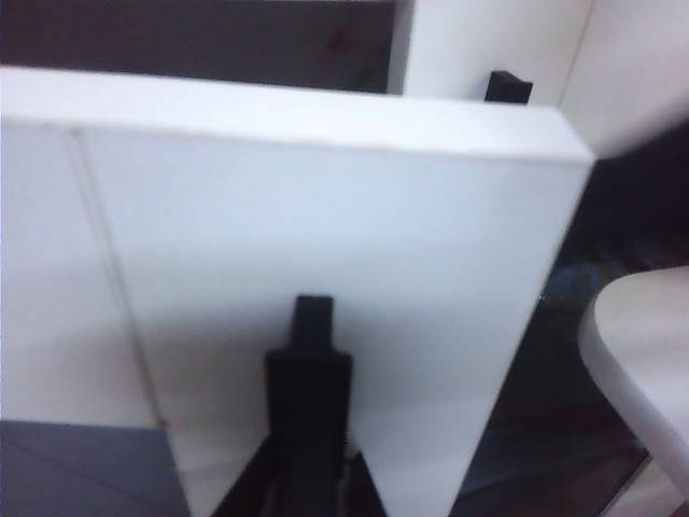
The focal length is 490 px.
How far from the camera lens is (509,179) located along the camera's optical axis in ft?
0.231

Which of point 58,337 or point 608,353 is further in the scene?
point 608,353

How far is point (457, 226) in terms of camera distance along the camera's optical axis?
0.074 metres

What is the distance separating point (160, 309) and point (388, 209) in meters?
0.041

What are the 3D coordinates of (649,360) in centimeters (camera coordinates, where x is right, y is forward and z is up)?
(10.9, 18.0, -3.7)

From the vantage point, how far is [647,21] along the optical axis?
0.182 m

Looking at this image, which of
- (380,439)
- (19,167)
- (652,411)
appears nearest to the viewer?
(19,167)

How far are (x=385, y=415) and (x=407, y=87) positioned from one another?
0.120 meters

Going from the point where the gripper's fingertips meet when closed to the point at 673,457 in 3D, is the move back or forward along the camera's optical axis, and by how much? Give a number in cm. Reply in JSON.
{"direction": "forward", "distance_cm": 6.3}

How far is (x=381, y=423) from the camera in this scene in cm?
10.0

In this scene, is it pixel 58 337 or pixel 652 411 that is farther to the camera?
pixel 652 411

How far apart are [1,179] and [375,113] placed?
0.052 metres

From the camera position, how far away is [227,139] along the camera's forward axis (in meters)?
0.065

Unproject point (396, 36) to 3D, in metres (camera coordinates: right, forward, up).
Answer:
(0.015, 0.168, 0.076)

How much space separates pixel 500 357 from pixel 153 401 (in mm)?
65

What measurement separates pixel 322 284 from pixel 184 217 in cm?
2.4

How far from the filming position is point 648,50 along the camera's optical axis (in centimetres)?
19.0

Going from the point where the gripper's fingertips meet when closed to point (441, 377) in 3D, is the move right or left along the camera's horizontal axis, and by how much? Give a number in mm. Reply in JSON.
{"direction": "right", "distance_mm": 26}

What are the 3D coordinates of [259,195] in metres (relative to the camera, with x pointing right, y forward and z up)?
(-0.013, 0.069, 0.009)

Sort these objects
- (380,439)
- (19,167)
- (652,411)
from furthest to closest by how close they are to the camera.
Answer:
(652,411), (380,439), (19,167)

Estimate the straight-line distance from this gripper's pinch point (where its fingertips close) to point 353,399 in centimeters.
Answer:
1.4

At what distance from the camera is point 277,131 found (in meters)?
0.065

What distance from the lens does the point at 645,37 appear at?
0.186 m

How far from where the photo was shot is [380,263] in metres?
0.078

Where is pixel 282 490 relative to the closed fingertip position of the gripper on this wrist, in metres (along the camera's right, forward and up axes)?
(-0.003, -0.008, -0.003)

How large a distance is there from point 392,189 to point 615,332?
159 mm

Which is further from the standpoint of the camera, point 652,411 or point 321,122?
point 652,411
